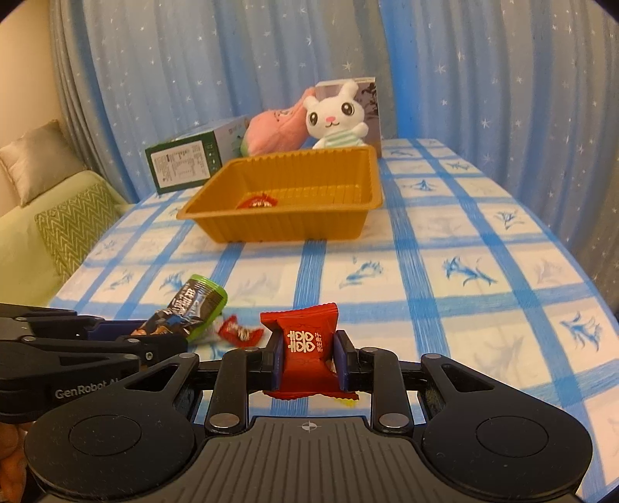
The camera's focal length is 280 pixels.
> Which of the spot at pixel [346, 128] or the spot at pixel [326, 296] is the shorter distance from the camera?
the spot at pixel [326, 296]
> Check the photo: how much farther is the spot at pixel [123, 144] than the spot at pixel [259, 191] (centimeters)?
59.5 cm
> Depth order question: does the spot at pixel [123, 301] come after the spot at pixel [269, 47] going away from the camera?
no
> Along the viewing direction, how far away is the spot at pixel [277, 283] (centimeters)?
32.6 cm
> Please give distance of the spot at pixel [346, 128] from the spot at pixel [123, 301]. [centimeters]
49.5 cm
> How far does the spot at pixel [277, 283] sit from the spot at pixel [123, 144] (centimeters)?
134.5 cm
